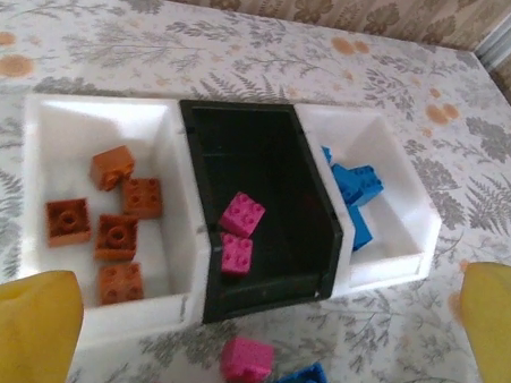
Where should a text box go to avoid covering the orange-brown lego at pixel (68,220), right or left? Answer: right
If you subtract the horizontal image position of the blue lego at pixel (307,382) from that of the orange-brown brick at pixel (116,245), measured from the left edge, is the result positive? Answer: no
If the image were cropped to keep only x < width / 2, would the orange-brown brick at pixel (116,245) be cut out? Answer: no
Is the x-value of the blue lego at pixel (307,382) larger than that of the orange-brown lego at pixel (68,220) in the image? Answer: yes
